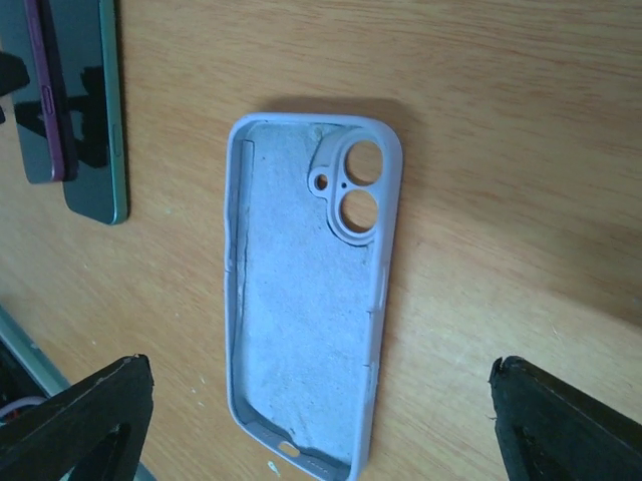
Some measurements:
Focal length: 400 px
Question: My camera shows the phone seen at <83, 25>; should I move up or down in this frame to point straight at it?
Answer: Shift up, then it points at the phone seen at <83, 25>.

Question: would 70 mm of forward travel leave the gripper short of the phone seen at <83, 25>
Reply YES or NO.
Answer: YES

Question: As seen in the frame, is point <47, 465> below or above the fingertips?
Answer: Point <47, 465> appears below the fingertips in the frame.

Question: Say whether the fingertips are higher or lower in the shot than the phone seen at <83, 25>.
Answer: The fingertips are lower in the shot.

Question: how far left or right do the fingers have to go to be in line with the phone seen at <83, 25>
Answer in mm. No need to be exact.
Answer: Roughly 131 mm to the left for the phone seen at <83, 25>.

